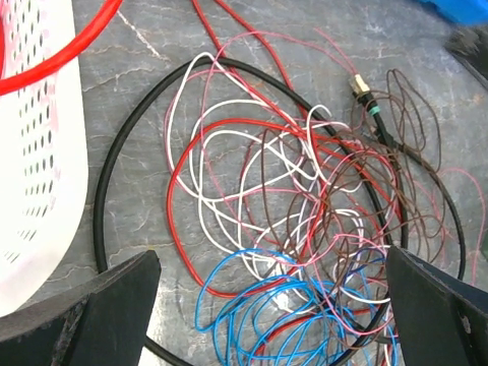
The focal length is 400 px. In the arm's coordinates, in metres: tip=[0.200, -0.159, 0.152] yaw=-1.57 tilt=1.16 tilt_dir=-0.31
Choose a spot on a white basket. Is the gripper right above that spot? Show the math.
White basket: at (18, 174)
Where the gripper would land: (152, 271)
Error right in the picture ≈ -0.081 m
Error up in the picture ≈ 0.052 m
Picture right, in the arm's axes = (cos(yaw), sin(yaw)) = (cos(-1.57), sin(-1.57)) = (0.001, -1.000)
Picture up, in the arm's axes = (-sin(yaw), cos(yaw)) = (1.000, 0.001)
Move = error right · picture right + error up · picture up = -0.081 · (0.001, -1.000) + 0.052 · (1.000, 0.001) = (0.052, 0.081) m
Target = tip + move = (0.200, -0.159) + (0.052, 0.081) = (0.252, -0.078) m
Length of the move = √(0.052² + 0.081²) = 0.096 m
Lined up (within 0.02 m)? 0.096 ≥ 0.02, so no
